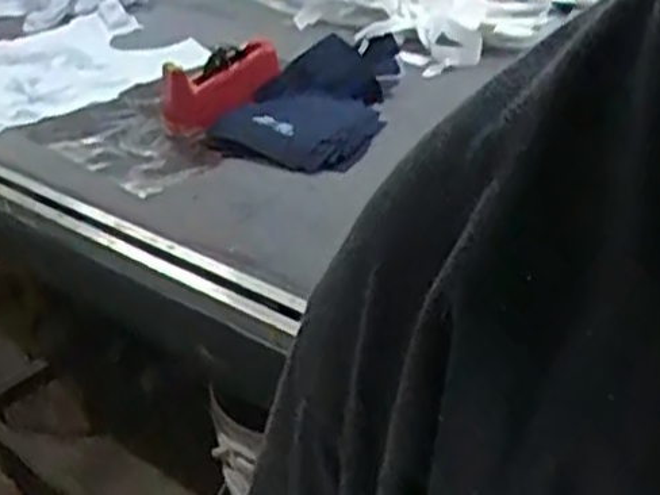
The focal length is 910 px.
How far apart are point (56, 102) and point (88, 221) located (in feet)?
1.855

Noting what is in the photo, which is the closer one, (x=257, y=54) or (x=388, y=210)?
(x=388, y=210)

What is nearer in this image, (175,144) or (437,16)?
(175,144)

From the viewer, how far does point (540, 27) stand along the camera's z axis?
171.4 cm

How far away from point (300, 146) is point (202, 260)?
1.167 ft

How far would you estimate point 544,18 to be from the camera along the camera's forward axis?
5.651ft

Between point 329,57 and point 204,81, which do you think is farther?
point 329,57

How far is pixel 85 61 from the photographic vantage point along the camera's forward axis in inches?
72.07

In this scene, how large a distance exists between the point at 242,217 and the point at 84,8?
129.3cm

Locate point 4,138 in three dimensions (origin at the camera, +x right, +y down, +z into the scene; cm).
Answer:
(-52.7, -17.7, 148.6)

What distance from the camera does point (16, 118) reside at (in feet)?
5.154

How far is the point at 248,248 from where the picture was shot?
115.1 centimetres

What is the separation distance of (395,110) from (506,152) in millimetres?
1281

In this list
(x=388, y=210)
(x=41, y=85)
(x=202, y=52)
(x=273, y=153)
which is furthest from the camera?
(x=202, y=52)

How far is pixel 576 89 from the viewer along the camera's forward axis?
21.2 centimetres

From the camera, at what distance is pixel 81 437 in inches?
75.98

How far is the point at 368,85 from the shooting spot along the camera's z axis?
4.997ft

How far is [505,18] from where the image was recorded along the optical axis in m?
1.740

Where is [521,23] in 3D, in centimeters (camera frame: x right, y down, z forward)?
(36.4, -42.6, 173.5)

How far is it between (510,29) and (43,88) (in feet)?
2.905

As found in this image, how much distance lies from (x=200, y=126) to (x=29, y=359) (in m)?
0.669

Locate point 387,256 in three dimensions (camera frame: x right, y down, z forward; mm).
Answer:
(15, 2, 237)

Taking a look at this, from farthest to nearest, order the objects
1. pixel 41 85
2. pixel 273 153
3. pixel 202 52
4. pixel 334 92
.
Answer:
pixel 202 52
pixel 41 85
pixel 334 92
pixel 273 153
